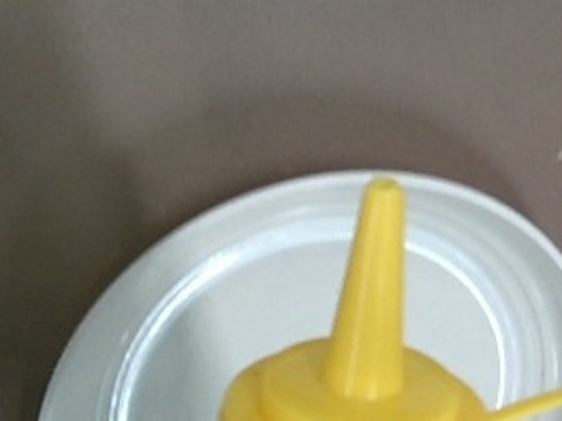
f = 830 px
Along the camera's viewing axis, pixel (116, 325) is 26.0 centimeters out.
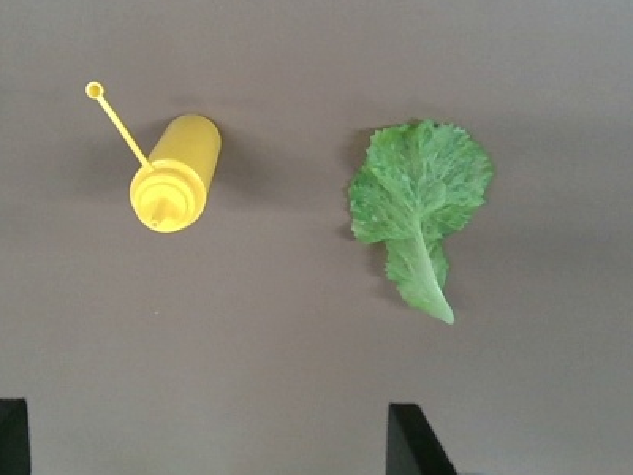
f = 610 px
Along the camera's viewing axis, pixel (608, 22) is 49.1 centimeters out.
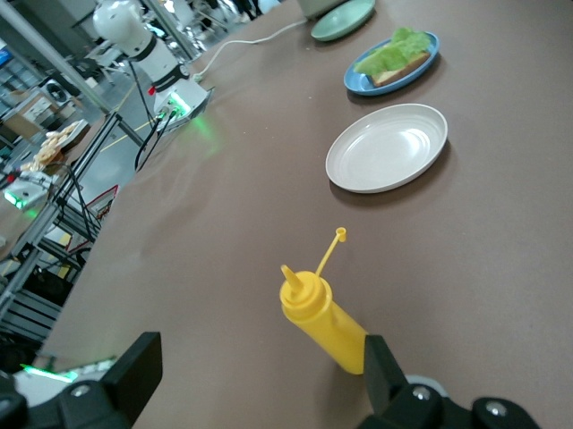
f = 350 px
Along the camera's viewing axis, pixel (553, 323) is 31.5 centimeters out.
